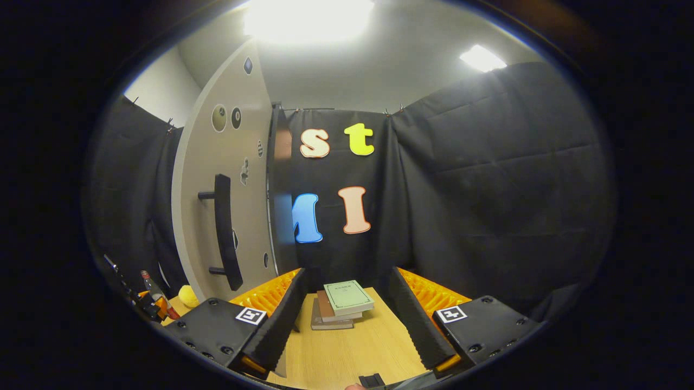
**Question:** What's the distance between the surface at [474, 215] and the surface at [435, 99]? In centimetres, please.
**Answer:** 71.7 centimetres

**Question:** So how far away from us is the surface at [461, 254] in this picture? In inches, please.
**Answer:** 23.8 inches

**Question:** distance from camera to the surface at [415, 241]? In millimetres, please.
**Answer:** 852 millimetres

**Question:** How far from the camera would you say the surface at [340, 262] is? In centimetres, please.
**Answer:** 90.0 centimetres

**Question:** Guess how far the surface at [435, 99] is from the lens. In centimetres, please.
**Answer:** 72.3 centimetres

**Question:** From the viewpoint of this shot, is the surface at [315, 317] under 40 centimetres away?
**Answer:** No

